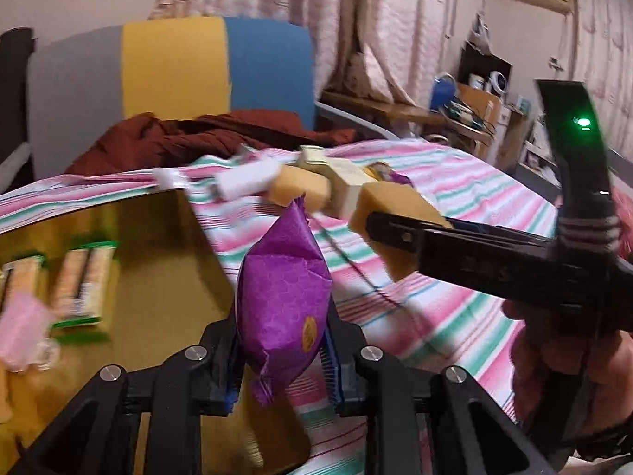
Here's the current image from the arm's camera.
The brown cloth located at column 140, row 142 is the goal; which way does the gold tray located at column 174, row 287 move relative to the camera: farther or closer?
farther

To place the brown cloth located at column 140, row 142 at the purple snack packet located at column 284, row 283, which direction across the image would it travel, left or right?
right

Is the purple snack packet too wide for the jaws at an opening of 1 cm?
yes

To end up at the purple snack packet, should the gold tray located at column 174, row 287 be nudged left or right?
right

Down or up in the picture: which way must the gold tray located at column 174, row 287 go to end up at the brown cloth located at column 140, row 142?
up

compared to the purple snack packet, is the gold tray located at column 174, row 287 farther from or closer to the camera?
farther

